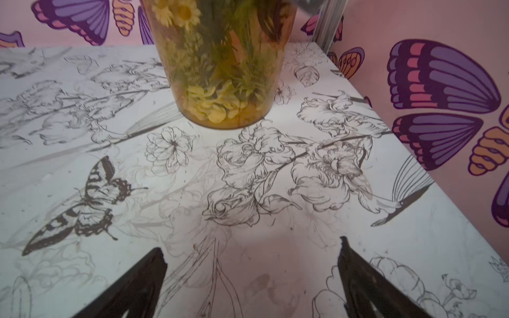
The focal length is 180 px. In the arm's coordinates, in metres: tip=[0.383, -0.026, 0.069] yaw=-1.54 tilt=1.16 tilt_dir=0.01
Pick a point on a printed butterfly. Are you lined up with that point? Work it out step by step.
Printed butterfly: at (87, 217)
Going straight down, the gripper lands at: (247, 276)
Gap right in the image: about -0.142 m
Gap up in the image: about 0.037 m
Image right, in the arm's axes = (cos(yaw), sin(yaw)) = (cos(-1.54), sin(-1.54)) = (0.031, -1.000)
Image up, in the arm's axes = (-sin(yaw), cos(yaw)) = (1.000, 0.031)
Move = gap right * image right + gap up * image up = -0.142 * (0.031, -1.000) + 0.037 * (1.000, 0.031) = (0.033, 0.143) m
Goal = tip + move = (0.383, -0.026) + (0.033, 0.143) = (0.416, 0.117) m
Length of the move = sqrt(0.033^2 + 0.143^2) = 0.147 m
Lined up (within 0.02 m)? 0.147 >= 0.02, so no
